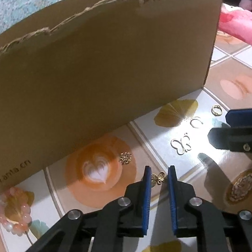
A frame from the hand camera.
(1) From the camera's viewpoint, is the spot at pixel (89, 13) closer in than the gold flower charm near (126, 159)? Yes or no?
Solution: yes
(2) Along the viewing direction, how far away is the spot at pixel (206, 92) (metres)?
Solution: 0.165 m
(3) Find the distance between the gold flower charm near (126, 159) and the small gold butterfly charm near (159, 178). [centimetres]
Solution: 3.3 cm
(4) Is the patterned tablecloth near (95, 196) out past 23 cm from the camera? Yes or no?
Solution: no
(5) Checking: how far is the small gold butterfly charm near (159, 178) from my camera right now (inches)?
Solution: 4.8 in
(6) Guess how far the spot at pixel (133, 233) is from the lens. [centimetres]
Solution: 6.4 cm
